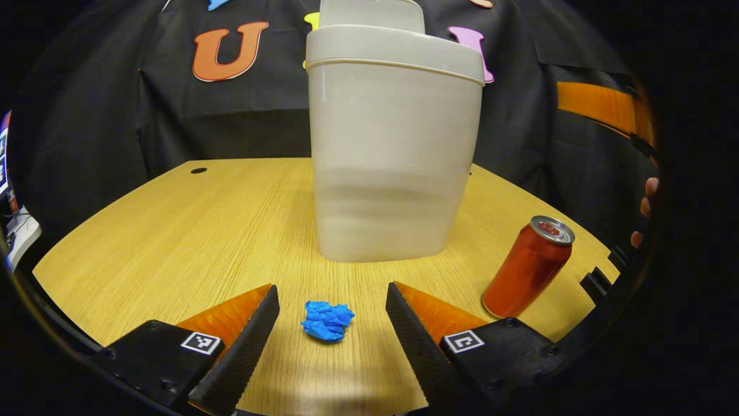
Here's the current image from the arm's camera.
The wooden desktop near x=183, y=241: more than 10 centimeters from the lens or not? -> Yep.
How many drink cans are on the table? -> One
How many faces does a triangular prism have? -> A triangular prism has five faces.
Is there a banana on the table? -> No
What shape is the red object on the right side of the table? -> It is shaped like a cylinder.
